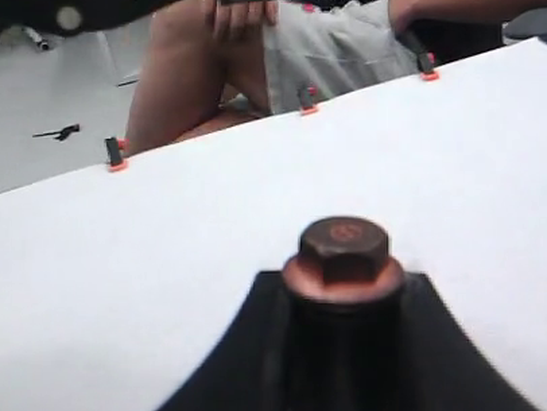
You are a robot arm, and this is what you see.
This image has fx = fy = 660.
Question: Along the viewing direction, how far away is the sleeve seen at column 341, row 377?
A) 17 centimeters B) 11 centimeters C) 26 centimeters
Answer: B) 11 centimeters

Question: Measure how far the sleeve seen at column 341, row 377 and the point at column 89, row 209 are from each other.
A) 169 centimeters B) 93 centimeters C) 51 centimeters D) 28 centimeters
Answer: C) 51 centimeters

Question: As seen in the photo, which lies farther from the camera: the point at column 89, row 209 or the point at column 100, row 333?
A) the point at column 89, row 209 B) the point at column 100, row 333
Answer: A) the point at column 89, row 209

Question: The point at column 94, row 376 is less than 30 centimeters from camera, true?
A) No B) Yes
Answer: A) No

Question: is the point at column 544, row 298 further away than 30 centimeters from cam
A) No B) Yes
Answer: B) Yes

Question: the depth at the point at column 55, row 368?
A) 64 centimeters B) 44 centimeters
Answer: B) 44 centimeters

